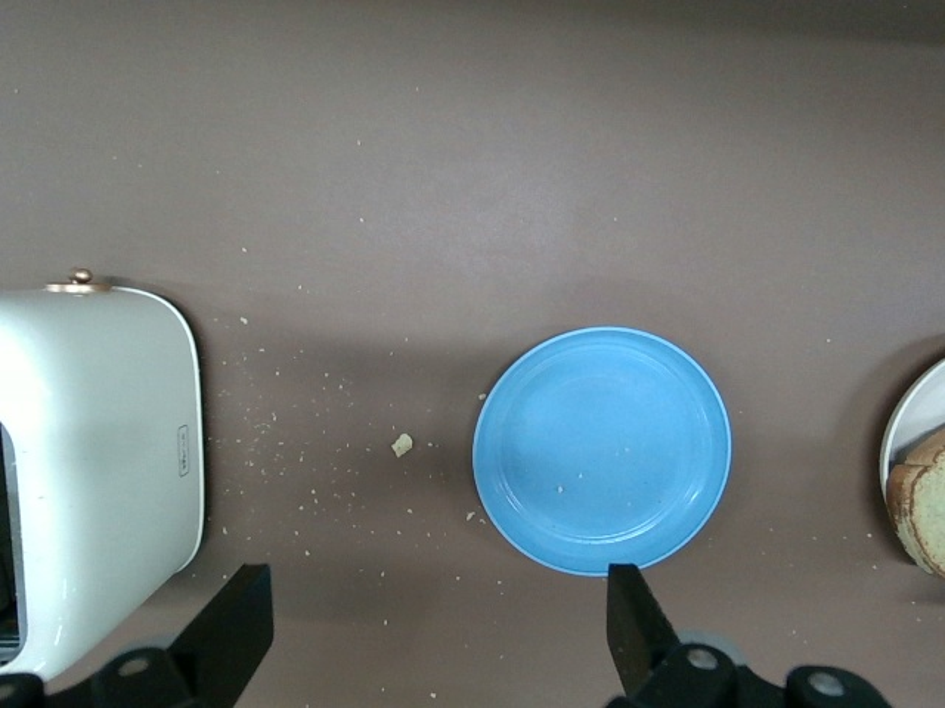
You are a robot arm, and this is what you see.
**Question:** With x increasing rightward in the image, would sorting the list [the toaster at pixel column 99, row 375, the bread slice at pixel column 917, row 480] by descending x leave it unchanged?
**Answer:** no

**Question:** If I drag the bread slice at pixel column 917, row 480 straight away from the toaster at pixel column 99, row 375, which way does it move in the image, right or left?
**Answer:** right

